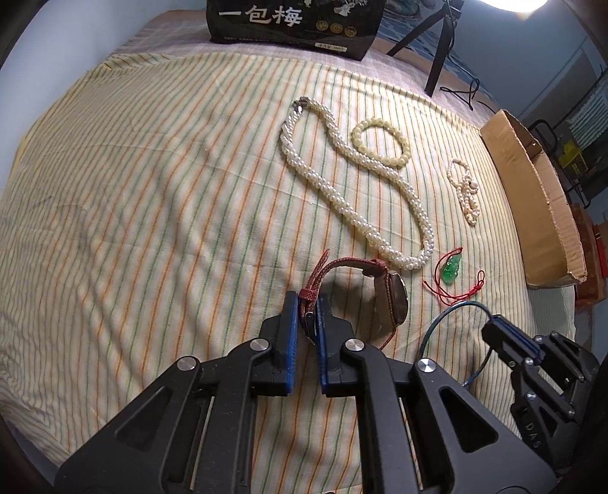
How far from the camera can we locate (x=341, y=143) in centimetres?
17.3

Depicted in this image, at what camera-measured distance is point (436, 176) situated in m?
0.19

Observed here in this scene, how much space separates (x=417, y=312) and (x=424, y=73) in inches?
17.05

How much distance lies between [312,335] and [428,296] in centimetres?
8.9

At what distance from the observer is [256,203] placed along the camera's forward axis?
0.14 m

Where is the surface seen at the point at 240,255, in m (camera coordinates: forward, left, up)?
(0.130, 0.036, -0.009)

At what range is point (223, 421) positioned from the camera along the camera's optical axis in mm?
42

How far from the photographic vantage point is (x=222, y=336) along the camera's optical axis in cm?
11.3

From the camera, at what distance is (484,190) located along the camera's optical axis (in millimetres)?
207

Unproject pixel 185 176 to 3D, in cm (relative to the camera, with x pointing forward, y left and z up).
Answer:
(13.8, 8.0, 4.2)

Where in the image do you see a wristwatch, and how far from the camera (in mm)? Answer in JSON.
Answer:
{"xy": [395, 300], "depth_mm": 115}

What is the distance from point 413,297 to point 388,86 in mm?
250

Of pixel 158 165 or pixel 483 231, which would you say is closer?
pixel 158 165

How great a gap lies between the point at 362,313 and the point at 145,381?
0.14 meters

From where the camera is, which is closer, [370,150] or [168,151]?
[168,151]

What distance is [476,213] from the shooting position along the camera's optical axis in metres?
0.19

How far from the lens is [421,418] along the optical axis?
0.155 feet

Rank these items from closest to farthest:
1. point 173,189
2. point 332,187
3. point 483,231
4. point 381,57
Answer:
point 173,189 < point 332,187 < point 483,231 < point 381,57
